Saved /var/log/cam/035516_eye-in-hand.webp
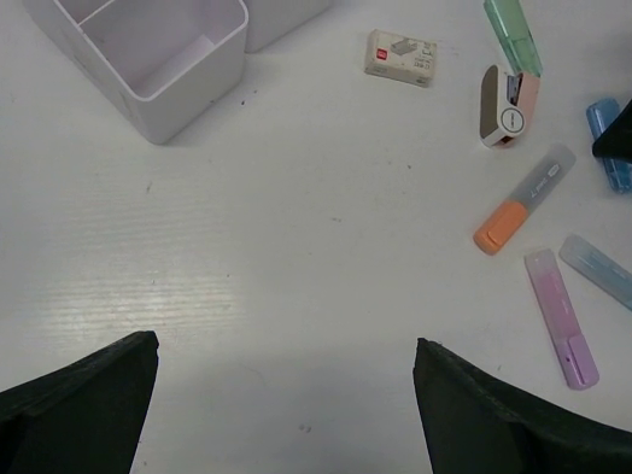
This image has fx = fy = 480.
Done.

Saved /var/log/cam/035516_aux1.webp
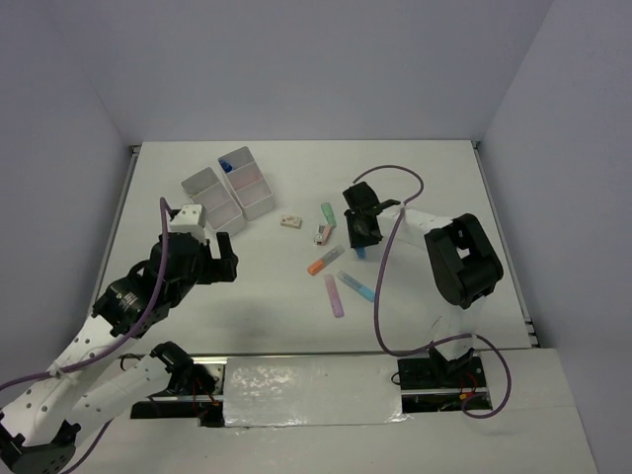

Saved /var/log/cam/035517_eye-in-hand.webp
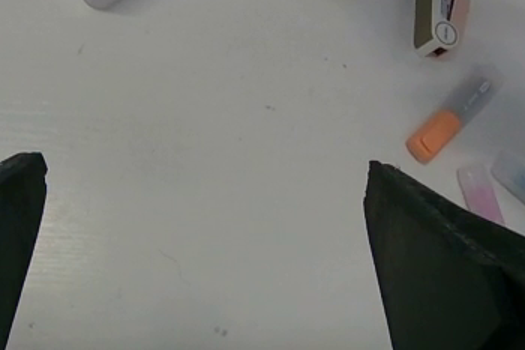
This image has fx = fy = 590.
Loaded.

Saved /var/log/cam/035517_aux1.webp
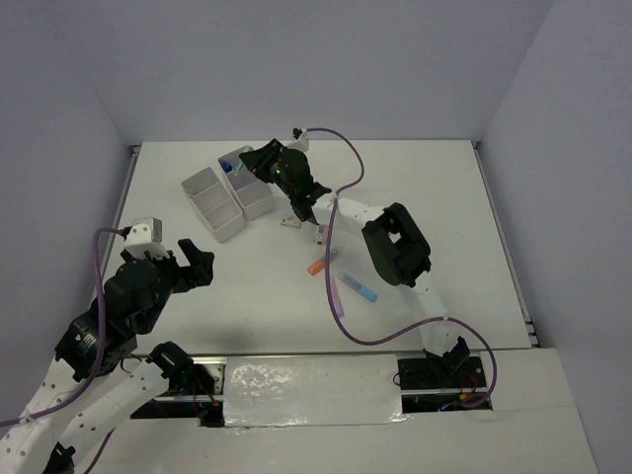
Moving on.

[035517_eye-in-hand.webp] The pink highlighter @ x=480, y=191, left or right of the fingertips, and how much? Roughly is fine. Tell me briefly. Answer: That's 8 inches to the right.
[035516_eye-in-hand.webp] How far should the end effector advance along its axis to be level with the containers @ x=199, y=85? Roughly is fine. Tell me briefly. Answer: 9 inches in the pointing direction.
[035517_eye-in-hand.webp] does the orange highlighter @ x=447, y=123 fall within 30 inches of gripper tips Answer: Yes.
